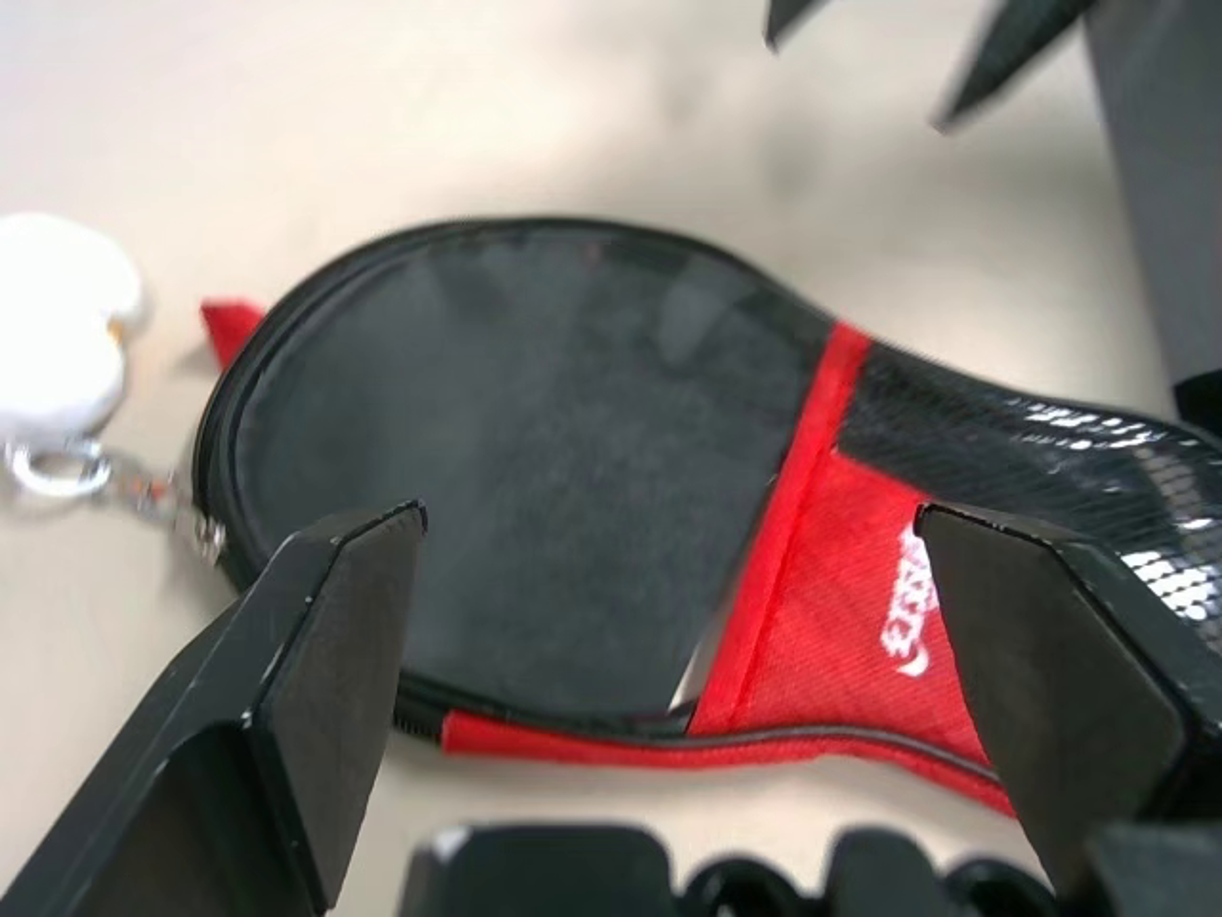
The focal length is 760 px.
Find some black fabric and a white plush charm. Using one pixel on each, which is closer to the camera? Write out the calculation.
Black fabric: at (583, 390), depth ≈ 21.4 cm
White plush charm: at (69, 285), depth ≈ 23.6 cm
Comparison: 21.4 < 23.6
Closer to the camera: black fabric
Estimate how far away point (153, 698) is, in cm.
6.0
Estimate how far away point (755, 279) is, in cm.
23.9
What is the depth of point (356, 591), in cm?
7.6
